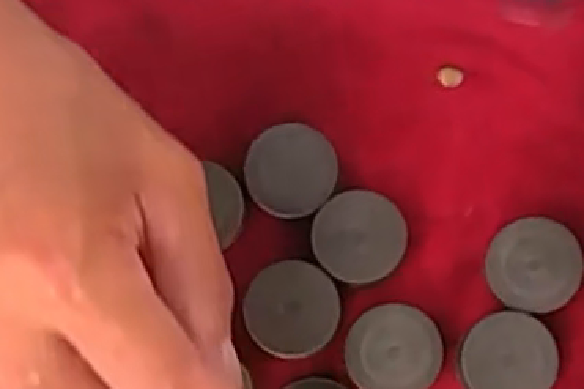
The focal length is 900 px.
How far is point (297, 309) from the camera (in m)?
0.309
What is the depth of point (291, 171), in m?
0.318
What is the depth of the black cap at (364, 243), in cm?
31.9
